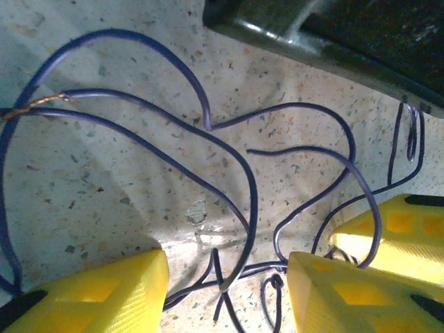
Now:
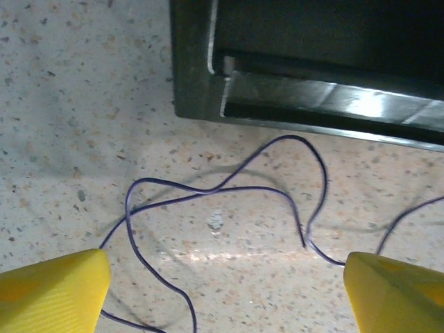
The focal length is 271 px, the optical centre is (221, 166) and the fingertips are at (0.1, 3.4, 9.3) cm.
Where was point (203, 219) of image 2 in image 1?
[183, 211]
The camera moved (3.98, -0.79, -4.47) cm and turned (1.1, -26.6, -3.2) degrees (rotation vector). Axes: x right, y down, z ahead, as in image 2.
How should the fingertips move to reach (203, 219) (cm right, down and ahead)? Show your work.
Match in image 1: (183, 211)
Lens distortion: small
Corrected for the turn = (183, 211) rotated by (-1.1, 26.6, 3.2) degrees = (309, 220)
Shift in x = 309 - 203 = 106 px
Pixels from centre = 309 - 221 = 88 px
Depth = (focal length * move right - pixels from centre * move ahead) / shift = (271 * 3.98 - 88 * (-4.47)) / 106 = (1078.58 - (-393.36)) / 106 = 1471.94 / 106 = 13.9 cm
Right of the camera = (x - centre x) * depth / focal length = (203 - 221) * 13.9 / 271 = -0.9 cm
Down from the camera = (y - centre y) * depth / focal length = (219 - 166) * 13.9 / 271 = 2.7 cm
From the fingertips = (right, down, depth) - fingertips = (-0.9, 2.7, 13.9) - (0.1, 3.4, 9.3) = (-1.0, -0.7, 4.6) cm
Would closing now pinch that exact spot? no
